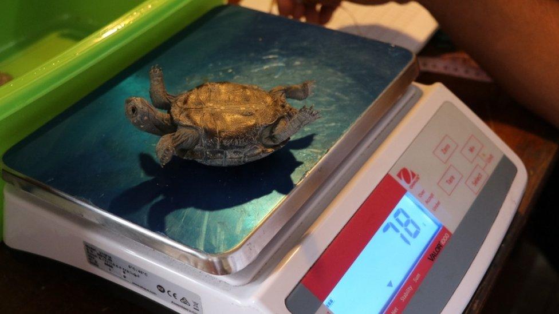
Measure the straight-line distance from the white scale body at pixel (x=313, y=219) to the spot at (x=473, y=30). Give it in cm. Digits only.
23.9
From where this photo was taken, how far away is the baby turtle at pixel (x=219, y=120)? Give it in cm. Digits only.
44.9
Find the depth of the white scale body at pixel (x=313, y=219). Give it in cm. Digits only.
46.9
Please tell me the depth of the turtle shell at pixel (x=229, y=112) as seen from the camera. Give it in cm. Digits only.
45.5
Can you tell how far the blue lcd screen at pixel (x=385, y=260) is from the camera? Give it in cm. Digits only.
47.0
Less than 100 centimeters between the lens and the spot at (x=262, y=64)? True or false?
True.
